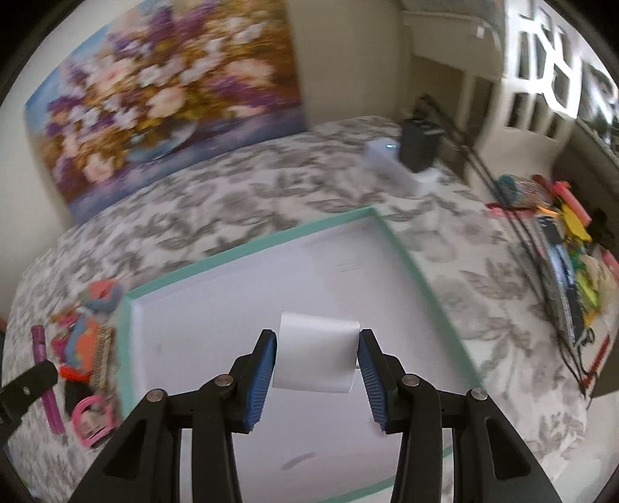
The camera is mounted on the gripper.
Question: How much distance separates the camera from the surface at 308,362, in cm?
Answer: Looks like 11.3 centimeters.

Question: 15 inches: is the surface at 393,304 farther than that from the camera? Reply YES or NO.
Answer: NO

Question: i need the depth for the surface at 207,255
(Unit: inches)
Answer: Somewhere near 10.2 inches.

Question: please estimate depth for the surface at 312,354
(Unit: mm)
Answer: Roughly 113 millimeters.

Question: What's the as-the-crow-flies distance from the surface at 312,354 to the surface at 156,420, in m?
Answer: Approximately 0.079 meters.

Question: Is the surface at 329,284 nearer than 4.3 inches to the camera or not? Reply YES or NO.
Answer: NO

